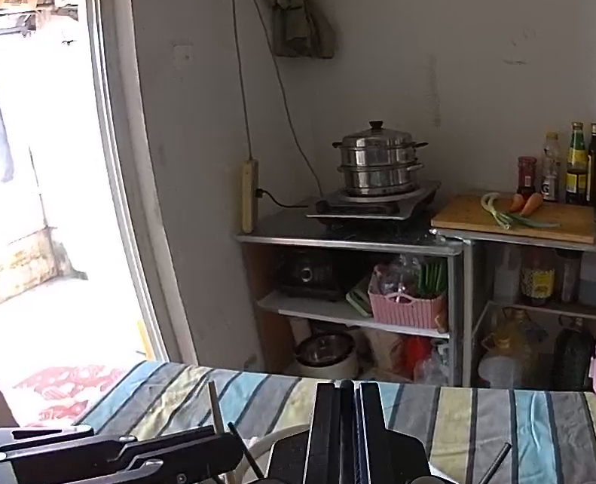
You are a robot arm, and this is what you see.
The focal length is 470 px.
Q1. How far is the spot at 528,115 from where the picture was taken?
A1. 1349 millimeters.

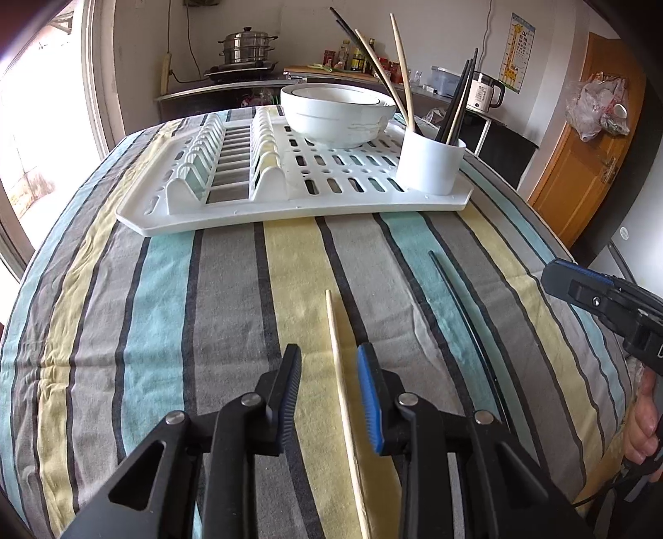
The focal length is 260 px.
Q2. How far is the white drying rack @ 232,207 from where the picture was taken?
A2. 196 millimeters.

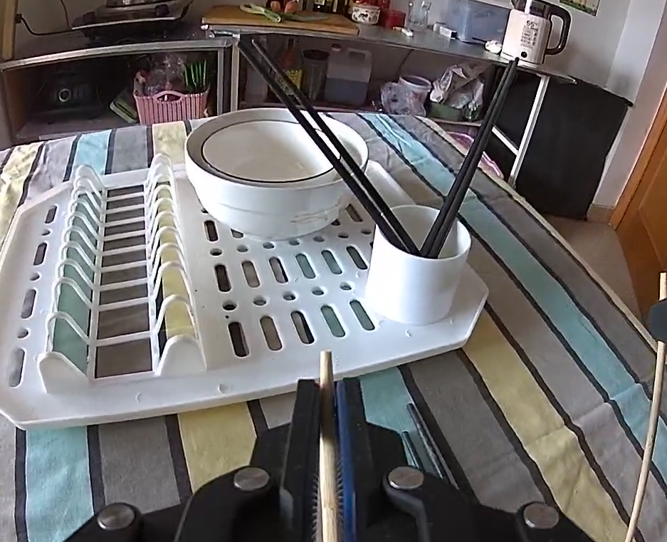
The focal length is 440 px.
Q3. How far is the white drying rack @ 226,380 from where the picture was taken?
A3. 257 millimeters.

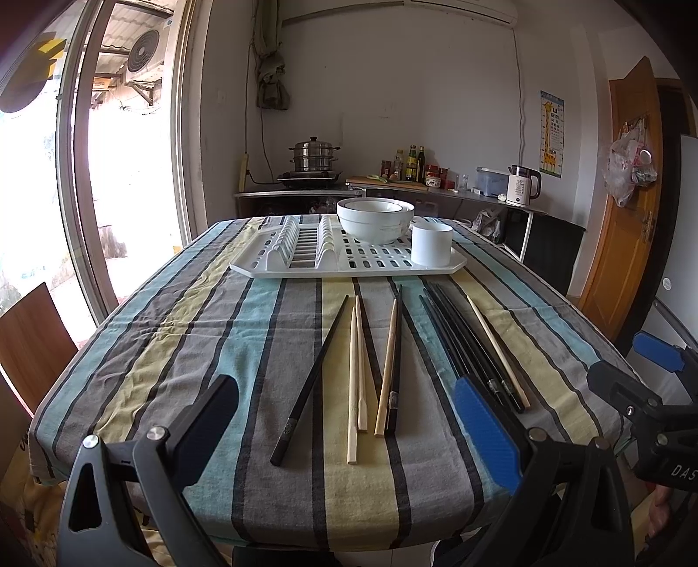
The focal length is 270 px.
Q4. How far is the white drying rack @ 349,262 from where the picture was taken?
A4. 437 millimeters.

